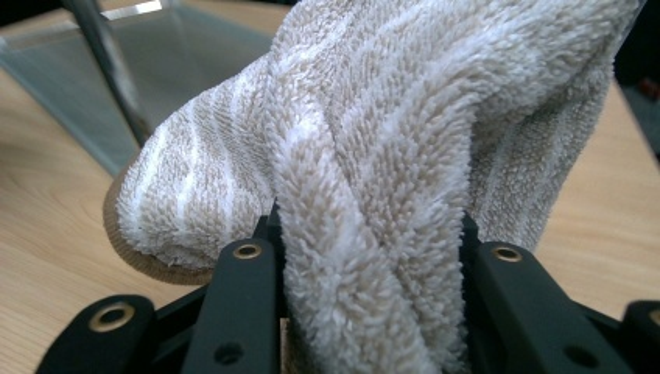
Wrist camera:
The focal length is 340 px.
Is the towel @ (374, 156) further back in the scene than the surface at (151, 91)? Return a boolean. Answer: false
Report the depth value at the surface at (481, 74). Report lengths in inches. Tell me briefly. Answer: Close to 2.8 inches.
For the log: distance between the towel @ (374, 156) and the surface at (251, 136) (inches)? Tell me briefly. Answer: Close to 1.6 inches.
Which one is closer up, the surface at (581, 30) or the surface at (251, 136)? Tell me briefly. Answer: The surface at (581, 30) is in front.
